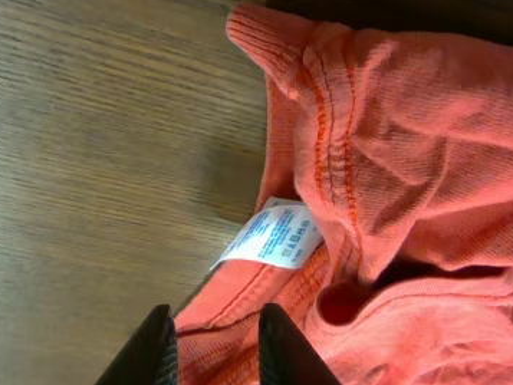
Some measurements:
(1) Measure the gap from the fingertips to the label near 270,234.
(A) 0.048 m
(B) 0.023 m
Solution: (A) 0.048 m
